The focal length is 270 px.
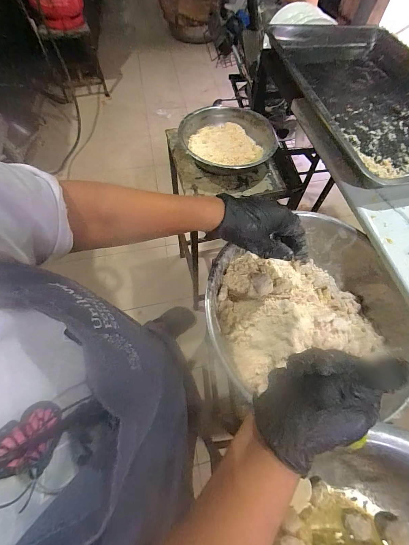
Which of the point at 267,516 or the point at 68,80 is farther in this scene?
the point at 68,80

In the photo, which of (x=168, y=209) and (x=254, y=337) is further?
(x=254, y=337)

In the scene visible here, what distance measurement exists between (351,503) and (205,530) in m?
0.296

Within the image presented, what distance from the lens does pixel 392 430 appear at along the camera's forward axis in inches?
12.80

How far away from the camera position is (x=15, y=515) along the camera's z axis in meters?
0.159

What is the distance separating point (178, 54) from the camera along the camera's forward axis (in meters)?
2.054

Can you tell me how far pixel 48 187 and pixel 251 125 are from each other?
58.1 cm

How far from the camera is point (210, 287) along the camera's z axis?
0.395 meters

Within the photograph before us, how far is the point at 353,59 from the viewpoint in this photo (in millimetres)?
709

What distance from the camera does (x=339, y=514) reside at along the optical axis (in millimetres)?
395

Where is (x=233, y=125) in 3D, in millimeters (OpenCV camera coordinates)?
(85, -418, 689)

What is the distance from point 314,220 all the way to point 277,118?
0.867m

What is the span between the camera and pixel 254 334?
0.410 m

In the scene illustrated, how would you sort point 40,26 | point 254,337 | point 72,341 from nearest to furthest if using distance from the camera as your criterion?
point 72,341
point 254,337
point 40,26

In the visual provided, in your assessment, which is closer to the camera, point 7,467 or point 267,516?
point 7,467

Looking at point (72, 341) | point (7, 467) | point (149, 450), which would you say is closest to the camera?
point (7, 467)

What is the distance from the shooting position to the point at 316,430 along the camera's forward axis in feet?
0.733

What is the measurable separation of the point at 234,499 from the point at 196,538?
0.109 feet

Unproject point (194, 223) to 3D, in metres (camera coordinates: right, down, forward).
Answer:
(-0.010, -0.064, 0.325)

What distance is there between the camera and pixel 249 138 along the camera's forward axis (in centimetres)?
68.2

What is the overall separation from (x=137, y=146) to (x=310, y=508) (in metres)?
2.051

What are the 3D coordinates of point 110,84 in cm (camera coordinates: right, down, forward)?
(-72.6, -148.1, 194.2)

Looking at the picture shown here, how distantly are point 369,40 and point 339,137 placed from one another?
562 mm
